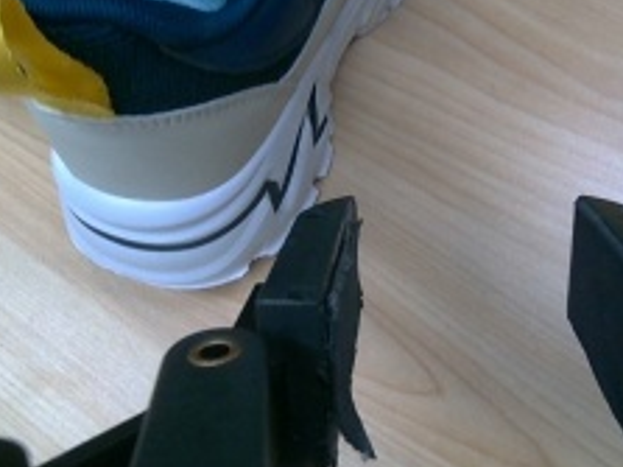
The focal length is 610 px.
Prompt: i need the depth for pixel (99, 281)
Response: 22.1 cm

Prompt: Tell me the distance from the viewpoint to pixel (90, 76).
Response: 13.6 cm

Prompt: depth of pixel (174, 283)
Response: 19.9 cm

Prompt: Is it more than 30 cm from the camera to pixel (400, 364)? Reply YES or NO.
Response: NO

